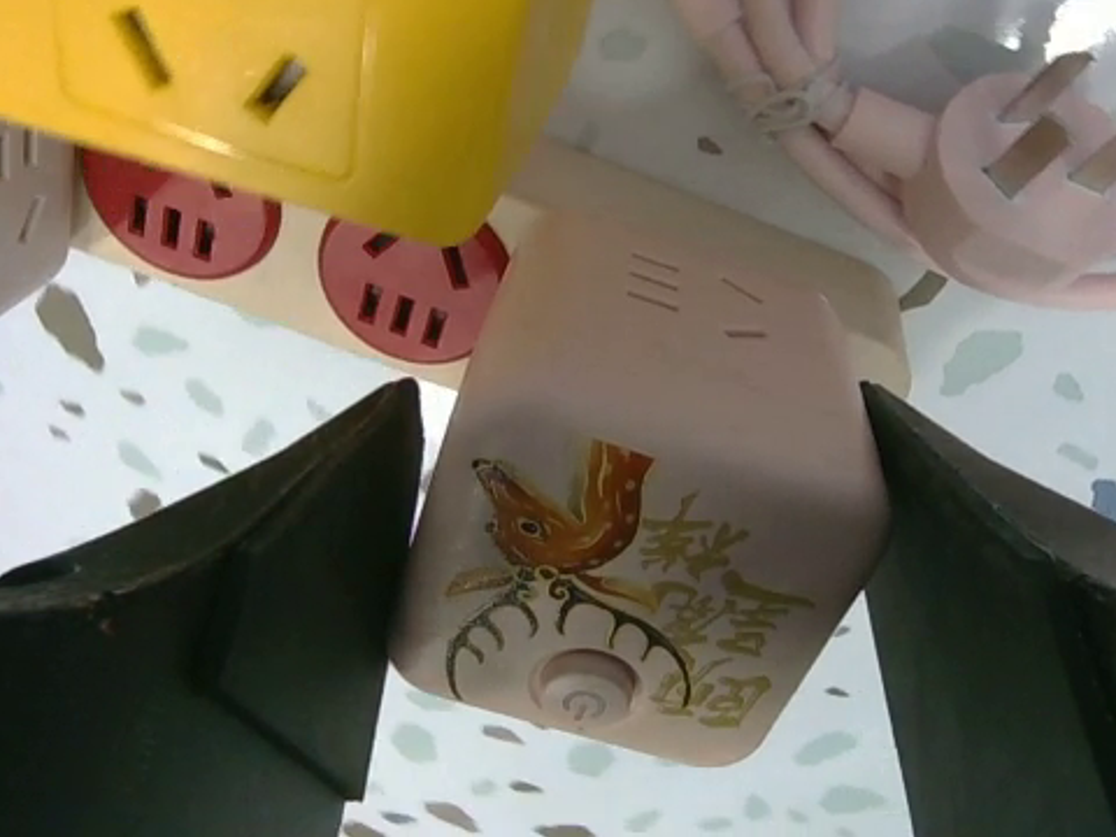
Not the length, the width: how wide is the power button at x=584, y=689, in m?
0.013 metres

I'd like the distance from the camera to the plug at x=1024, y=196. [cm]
14.6 centimetres

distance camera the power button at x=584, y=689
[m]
0.118 metres

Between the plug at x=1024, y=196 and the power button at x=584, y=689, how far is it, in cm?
10.0 centimetres

